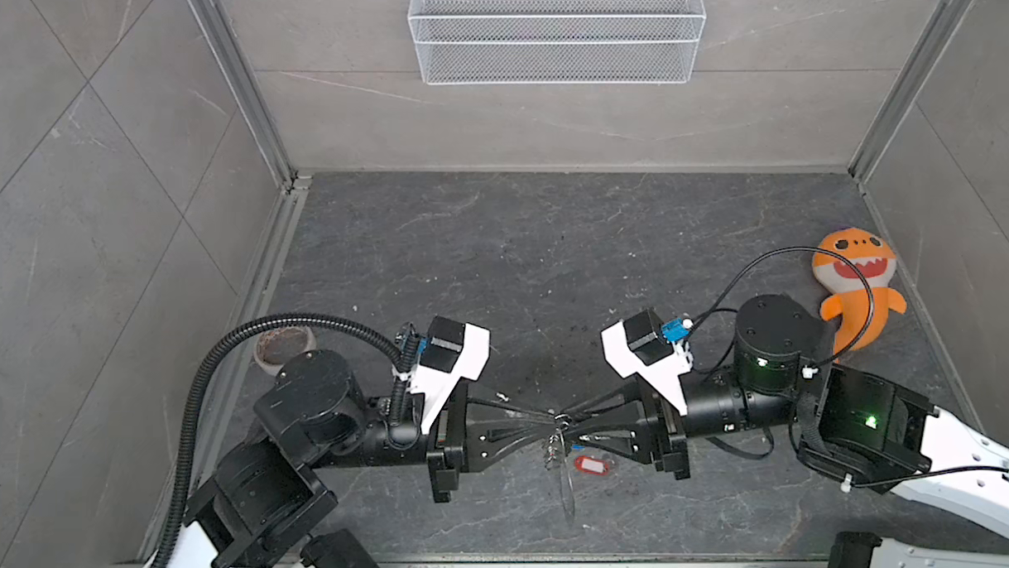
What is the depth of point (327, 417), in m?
0.436
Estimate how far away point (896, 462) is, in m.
0.443
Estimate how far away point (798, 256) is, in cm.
109.0
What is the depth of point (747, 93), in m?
1.117
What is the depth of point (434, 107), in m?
1.152
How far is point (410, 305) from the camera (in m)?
1.030
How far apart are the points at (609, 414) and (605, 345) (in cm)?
7.4
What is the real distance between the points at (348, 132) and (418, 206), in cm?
20.6
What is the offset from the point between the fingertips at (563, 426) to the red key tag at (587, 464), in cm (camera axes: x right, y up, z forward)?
4.3, -16.3, 32.3
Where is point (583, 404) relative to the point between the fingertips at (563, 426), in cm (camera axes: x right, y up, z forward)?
1.7, 2.0, -0.3
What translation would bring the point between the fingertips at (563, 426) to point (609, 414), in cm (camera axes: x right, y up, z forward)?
3.8, 1.9, -2.7
